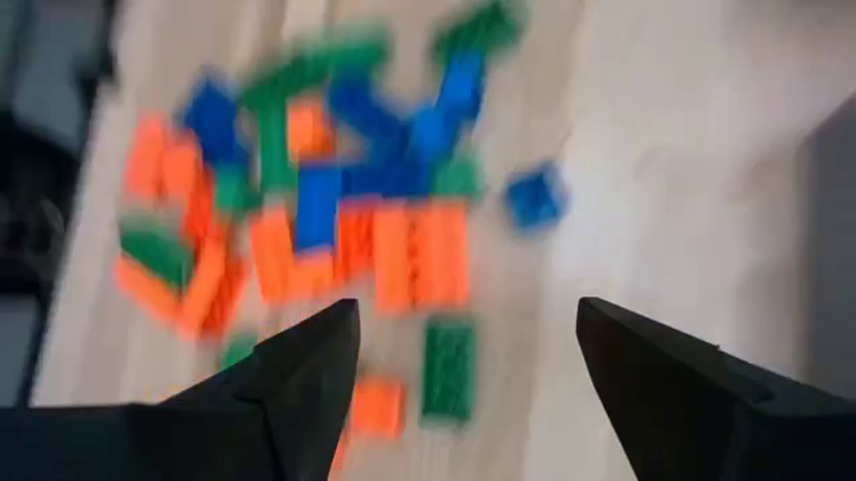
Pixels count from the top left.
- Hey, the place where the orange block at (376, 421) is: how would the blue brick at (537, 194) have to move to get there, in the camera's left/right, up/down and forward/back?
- 10.0 centimeters left, 14.3 centimeters down and 0.3 centimeters forward.
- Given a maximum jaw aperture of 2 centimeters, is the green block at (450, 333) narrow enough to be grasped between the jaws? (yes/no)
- No.
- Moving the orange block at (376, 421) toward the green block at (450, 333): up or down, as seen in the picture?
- Up.
